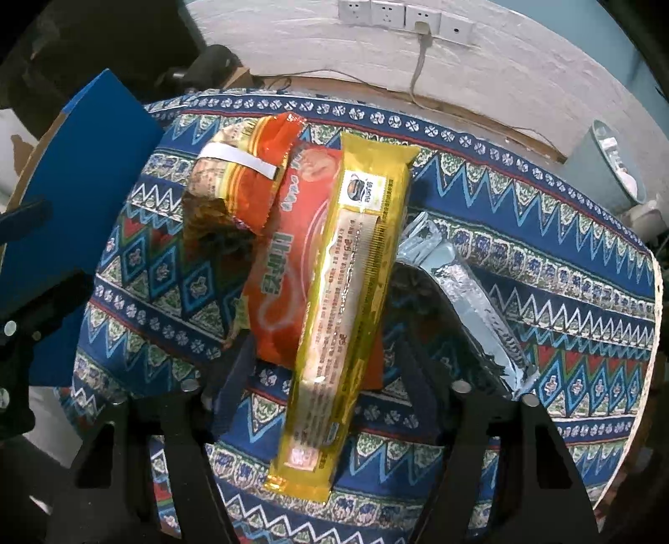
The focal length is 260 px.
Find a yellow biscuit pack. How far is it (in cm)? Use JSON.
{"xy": [366, 210], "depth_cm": 10.5}
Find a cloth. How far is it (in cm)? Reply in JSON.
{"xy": [184, 299], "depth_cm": 17.1}
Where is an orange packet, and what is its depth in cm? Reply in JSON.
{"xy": [275, 291], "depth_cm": 13.9}
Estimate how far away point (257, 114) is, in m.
0.190
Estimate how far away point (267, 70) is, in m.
0.674
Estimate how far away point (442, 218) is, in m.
0.165
